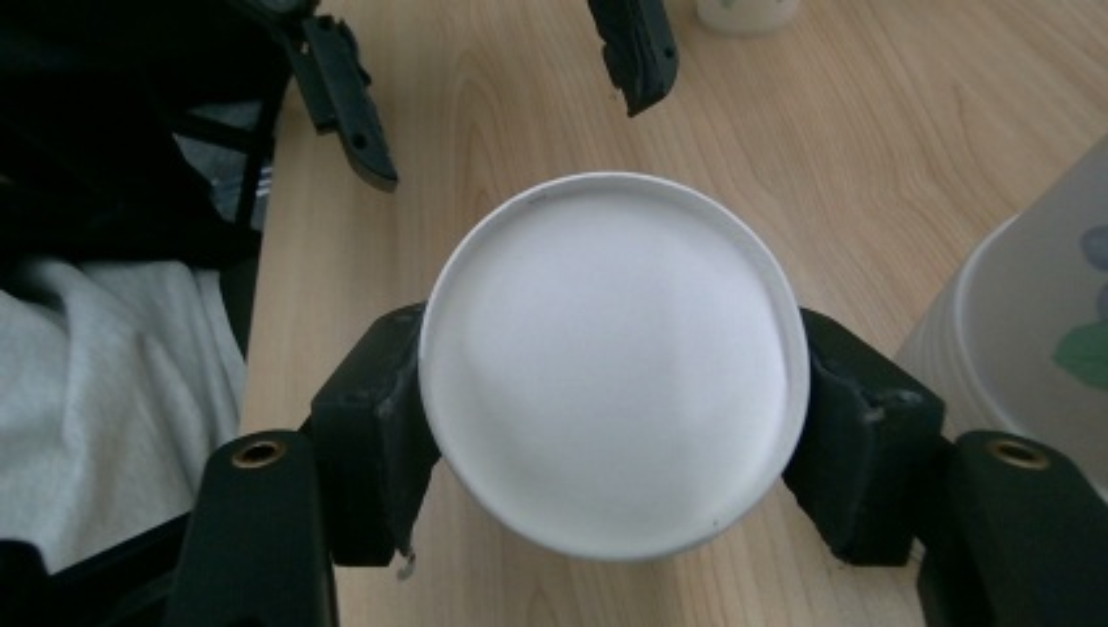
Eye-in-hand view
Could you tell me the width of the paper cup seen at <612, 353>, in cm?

5.0

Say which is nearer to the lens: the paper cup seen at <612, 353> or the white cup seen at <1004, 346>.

paper cup

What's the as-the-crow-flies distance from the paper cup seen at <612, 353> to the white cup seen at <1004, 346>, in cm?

7.7

